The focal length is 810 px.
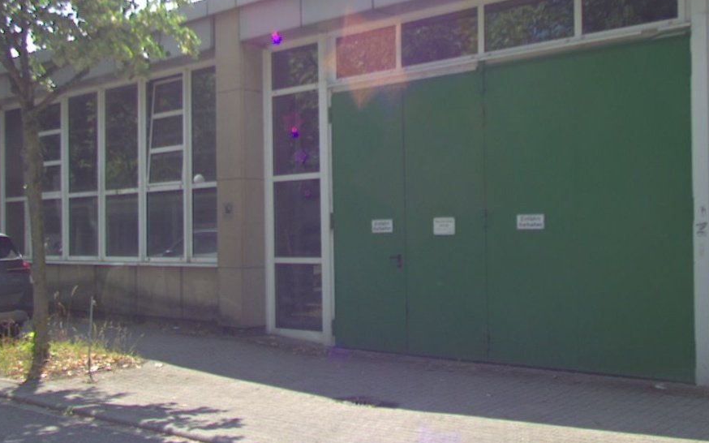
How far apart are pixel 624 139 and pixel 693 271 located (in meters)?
1.48

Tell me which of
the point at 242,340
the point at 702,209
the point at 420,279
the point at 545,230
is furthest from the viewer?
the point at 242,340

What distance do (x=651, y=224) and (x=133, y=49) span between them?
542cm

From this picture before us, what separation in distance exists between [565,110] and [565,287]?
1.87 metres

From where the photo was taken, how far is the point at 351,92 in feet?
35.4

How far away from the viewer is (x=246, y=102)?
11.4 m

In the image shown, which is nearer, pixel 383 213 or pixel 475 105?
pixel 475 105

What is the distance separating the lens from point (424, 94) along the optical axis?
1007 centimetres

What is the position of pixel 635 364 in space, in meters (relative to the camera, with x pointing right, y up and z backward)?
(2.87, -1.43, -8.48)

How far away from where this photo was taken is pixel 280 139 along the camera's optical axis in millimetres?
12157

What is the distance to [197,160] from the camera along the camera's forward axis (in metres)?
12.7

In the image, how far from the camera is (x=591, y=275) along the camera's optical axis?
28.8 feet

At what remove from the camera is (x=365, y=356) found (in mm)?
10453

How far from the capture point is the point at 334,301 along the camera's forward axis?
10.9 meters

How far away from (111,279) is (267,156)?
13.5ft

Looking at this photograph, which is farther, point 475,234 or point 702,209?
point 475,234

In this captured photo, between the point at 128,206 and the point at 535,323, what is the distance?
8.38 metres

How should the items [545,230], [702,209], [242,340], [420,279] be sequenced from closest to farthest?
[702,209] → [545,230] → [420,279] → [242,340]

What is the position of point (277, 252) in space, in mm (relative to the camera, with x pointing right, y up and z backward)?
(-1119, -435, -11709)

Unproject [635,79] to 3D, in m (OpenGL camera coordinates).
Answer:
(2.88, 1.43, -8.52)

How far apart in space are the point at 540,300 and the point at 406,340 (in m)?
1.86

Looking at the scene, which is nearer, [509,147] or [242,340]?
[509,147]

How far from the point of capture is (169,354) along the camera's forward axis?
10.2 metres
